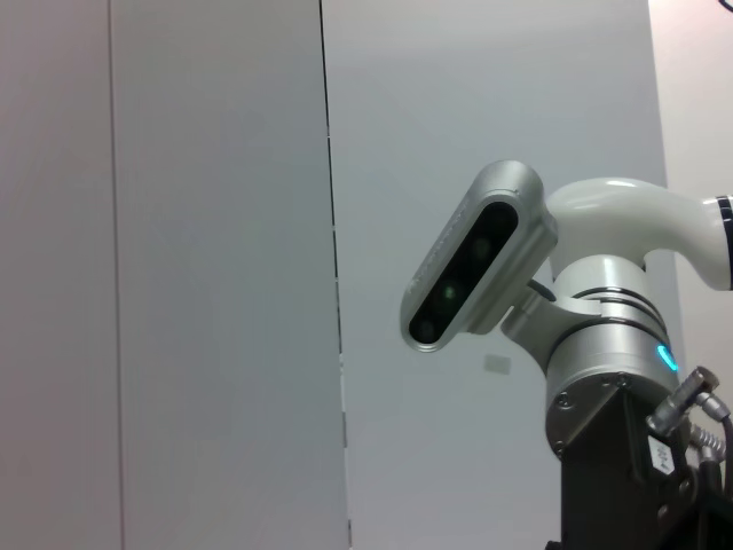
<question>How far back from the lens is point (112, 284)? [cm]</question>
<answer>53.5 centimetres.</answer>
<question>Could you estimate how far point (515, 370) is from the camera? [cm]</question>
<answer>82.9 centimetres.</answer>
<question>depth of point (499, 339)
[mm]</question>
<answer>836 millimetres.</answer>
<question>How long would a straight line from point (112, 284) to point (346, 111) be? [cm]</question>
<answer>47.3 centimetres.</answer>
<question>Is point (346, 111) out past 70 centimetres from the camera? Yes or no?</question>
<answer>Yes.</answer>
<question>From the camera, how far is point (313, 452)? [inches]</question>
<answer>32.3 inches.</answer>
